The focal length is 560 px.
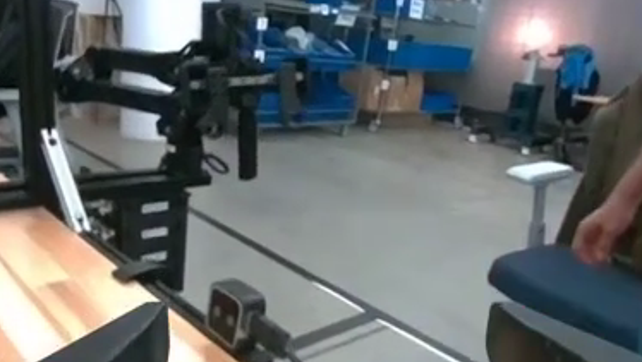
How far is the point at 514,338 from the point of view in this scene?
0.098m

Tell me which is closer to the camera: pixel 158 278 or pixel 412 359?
pixel 158 278

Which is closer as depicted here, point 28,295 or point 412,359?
point 28,295

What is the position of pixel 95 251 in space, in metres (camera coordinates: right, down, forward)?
(-0.282, 0.087, 0.671)

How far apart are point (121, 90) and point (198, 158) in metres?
0.150

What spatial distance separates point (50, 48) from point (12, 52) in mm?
48

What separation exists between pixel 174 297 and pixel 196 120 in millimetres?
300

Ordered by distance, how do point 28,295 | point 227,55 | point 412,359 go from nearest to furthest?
point 28,295, point 227,55, point 412,359

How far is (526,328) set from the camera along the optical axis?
0.308ft

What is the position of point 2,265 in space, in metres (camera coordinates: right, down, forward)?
(-0.364, 0.095, 0.604)

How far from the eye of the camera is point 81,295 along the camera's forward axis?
55.4 centimetres

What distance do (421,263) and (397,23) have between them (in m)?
2.993

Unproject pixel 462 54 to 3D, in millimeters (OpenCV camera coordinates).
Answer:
(1277, -1141, 5298)

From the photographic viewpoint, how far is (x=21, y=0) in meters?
0.683

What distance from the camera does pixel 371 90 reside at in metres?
5.147

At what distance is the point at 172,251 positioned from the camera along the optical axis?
87.9 centimetres

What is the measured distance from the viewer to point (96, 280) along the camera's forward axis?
59.0cm

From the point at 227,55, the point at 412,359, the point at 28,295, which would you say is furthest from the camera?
the point at 412,359

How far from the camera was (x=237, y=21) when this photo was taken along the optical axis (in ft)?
2.551

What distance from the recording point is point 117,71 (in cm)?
80.5

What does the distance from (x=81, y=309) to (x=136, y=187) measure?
0.323m

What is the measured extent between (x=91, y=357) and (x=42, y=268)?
60.6 centimetres
